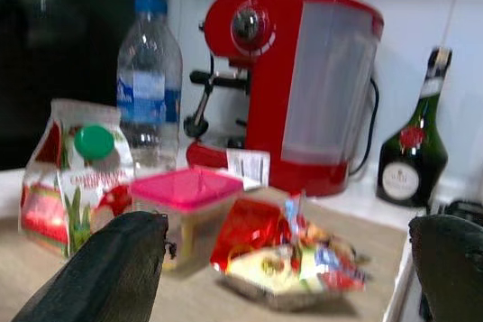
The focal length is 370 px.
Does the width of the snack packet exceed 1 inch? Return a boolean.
true
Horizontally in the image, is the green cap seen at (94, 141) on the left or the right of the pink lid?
left
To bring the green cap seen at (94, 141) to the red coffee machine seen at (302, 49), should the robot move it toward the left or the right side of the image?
right
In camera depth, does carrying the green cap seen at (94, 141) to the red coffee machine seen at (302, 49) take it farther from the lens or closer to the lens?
farther
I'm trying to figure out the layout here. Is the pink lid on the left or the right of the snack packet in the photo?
left
